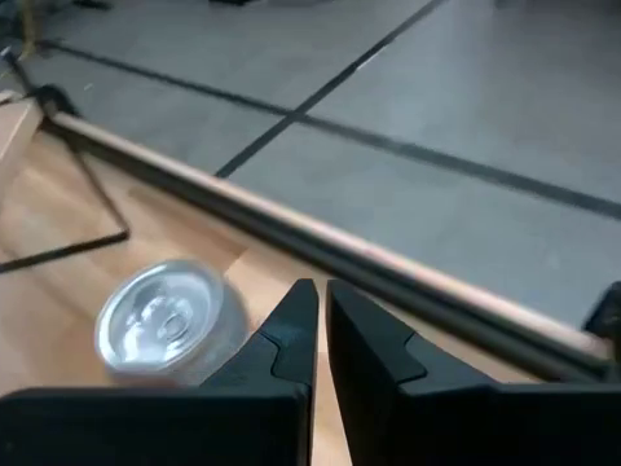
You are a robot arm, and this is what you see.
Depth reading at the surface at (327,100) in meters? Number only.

1.98

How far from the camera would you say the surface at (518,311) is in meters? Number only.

0.26

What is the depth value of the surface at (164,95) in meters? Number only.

2.33

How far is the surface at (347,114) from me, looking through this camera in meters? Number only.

1.88

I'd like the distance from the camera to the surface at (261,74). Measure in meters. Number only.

2.28

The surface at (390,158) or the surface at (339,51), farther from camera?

surface at (339,51)

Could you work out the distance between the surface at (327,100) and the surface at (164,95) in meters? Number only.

0.98

